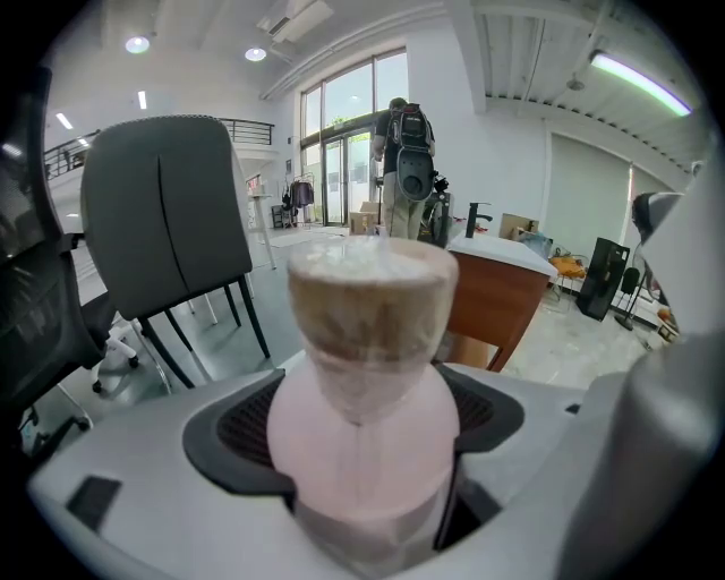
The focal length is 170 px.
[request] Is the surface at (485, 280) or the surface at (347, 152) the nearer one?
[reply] surface at (485, 280)
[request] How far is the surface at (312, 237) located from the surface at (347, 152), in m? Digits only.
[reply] 2.52
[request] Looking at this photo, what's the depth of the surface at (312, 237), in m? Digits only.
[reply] 3.50
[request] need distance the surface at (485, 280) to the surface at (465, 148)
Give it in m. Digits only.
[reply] 3.06
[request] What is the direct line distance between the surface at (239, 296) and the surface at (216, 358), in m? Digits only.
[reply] 0.67
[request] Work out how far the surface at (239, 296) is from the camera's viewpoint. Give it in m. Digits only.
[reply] 1.20
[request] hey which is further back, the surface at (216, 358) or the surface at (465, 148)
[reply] surface at (465, 148)
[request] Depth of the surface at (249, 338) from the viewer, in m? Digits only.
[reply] 0.81
